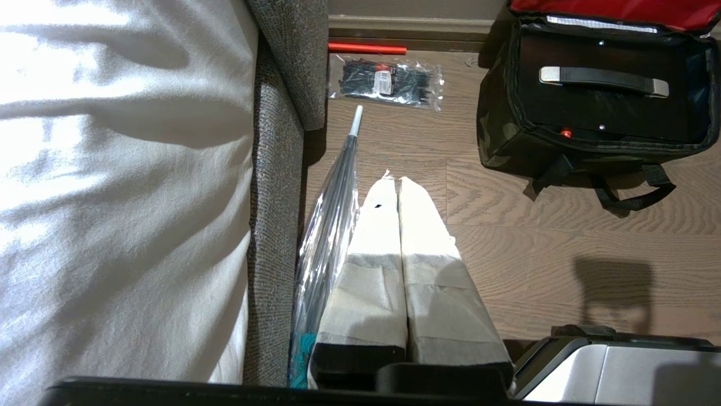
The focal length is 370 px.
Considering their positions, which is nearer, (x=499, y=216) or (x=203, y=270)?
(x=203, y=270)

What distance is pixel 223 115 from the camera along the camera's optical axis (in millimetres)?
285

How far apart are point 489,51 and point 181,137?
2.300 feet

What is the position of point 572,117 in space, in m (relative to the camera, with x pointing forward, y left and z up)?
(0.575, -0.344, 0.146)

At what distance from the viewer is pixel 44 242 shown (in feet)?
0.46

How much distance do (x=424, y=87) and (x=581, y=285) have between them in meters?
0.49

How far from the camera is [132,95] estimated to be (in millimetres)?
181

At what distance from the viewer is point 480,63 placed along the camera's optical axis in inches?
29.98

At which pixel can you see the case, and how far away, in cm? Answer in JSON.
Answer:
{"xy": [597, 109], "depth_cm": 57.7}

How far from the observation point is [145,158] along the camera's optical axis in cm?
19.0

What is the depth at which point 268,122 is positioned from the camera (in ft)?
1.33

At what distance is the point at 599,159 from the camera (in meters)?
0.58

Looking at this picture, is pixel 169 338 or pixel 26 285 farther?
pixel 169 338

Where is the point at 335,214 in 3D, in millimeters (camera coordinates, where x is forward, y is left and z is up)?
(674, 42, -10)

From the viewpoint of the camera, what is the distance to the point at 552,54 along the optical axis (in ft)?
1.97

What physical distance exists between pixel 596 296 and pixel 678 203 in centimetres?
25.2

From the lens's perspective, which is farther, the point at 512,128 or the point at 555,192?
the point at 555,192

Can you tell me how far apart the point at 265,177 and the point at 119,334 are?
0.778 ft
